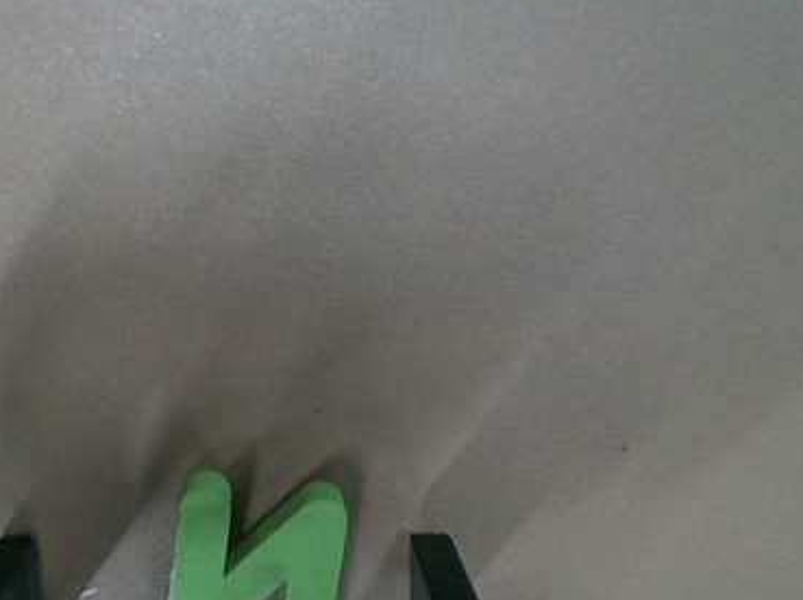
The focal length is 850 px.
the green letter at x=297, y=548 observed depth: 6 inches
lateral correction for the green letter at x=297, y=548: right
